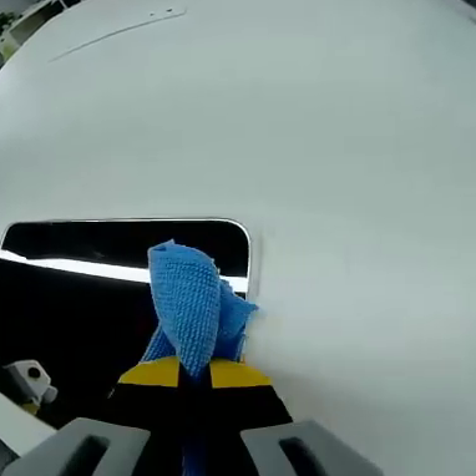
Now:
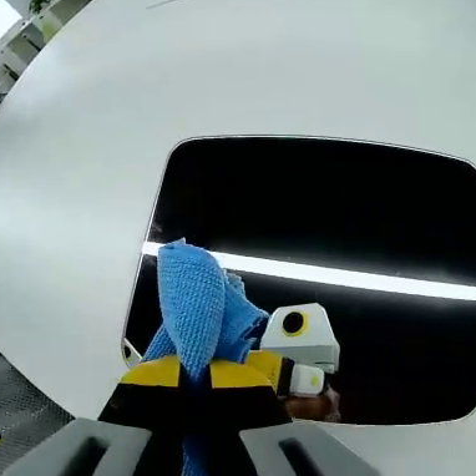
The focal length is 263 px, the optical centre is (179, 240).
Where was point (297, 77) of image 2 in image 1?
[88, 152]
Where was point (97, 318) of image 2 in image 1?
out of view
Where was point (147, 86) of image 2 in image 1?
[9, 165]
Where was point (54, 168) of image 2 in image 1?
out of view
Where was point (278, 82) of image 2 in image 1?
[74, 161]
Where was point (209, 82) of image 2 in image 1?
[37, 164]
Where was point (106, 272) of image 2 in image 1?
out of view
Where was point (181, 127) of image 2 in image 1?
[13, 209]
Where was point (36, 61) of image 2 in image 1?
out of view
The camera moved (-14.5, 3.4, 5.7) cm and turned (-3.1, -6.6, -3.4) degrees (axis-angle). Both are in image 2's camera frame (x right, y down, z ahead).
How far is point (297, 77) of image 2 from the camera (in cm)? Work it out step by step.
Same point in image 1: (88, 152)
Lens distortion: too large to triangulate
Depth ≈ 16.4 cm
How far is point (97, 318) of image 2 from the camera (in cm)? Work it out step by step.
Same point in image 1: out of view, so can't triangulate
Depth ≈ 17.2 cm
